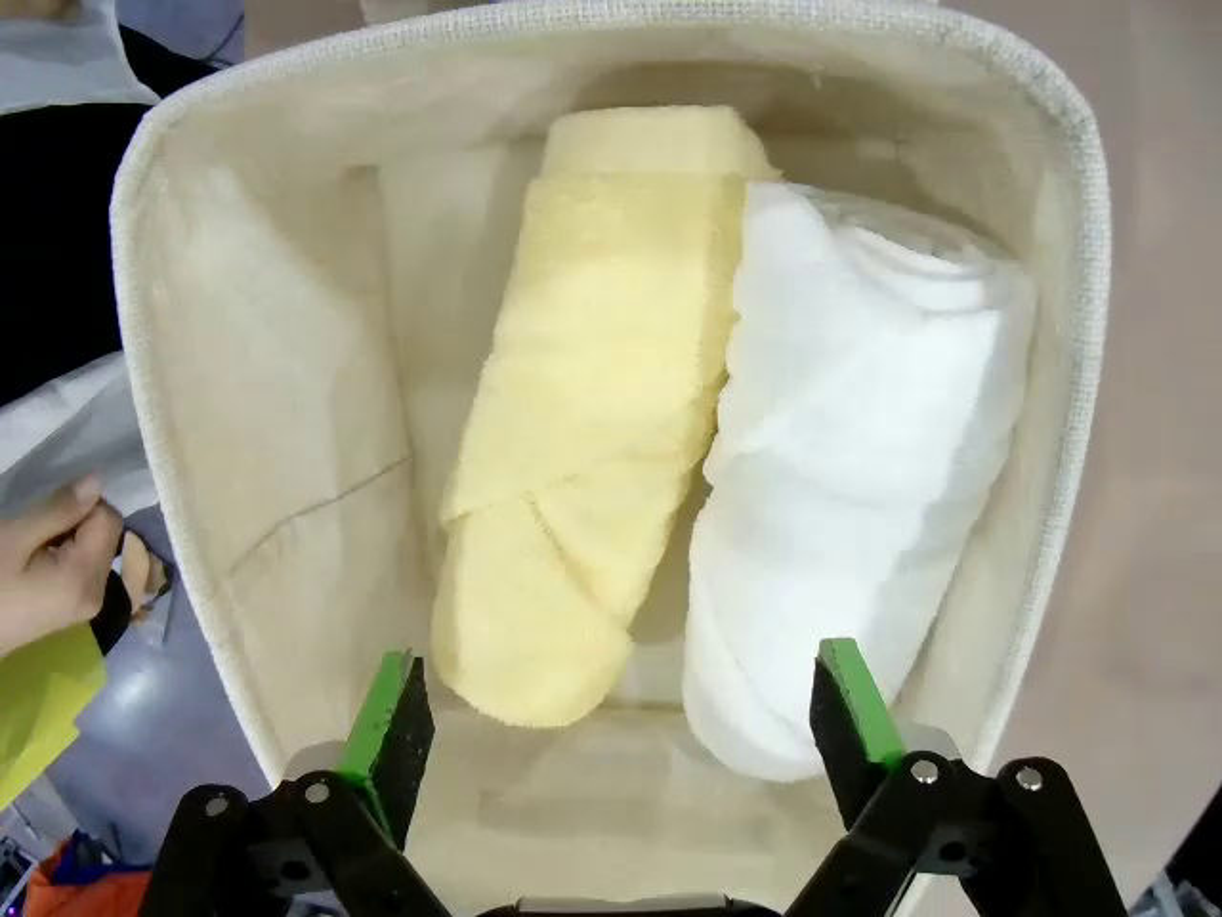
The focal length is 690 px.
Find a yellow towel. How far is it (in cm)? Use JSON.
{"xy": [583, 411], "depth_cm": 19.7}
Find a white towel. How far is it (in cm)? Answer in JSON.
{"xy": [860, 459], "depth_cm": 17.2}
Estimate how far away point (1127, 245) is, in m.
0.22
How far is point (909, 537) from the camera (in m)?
0.18
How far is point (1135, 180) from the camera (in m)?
0.21
